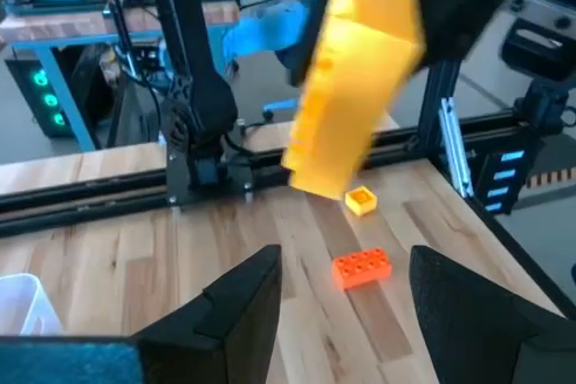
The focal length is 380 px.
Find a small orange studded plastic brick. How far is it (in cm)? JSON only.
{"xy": [360, 267], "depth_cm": 45.1}
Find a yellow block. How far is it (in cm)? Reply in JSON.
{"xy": [352, 108], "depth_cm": 13.1}
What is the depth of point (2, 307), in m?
0.394
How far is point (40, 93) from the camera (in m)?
2.162
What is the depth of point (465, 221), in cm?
53.6
